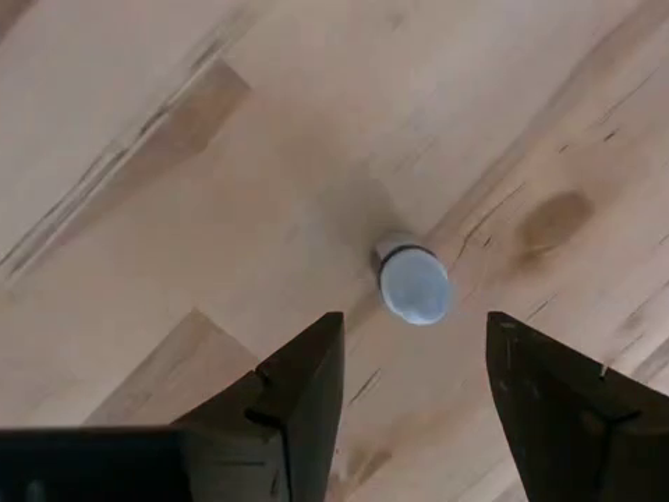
Q: How far back from the lens is the lone food-coloring bottle at 411,283 (m)? Just the number.
A: 0.116
Q: What depth would a depth sensor at the camera report for point 404,274 (m)? Just the number.
A: 0.116
Q: Looking at this photo, what's the depth of point 156,73 (m)? Just the number.
A: 0.138
Q: How far back from the lens is point 342,428 (m)? Just the number.
A: 0.163
Q: Camera distance of point 29,420 (m)? Just the number.
A: 0.158
Q: What's the depth of point 261,73 in this frame (m)? Just the number.
A: 0.139
Q: what depth is point 317,135 at
I need it in m. Just the number.
A: 0.143
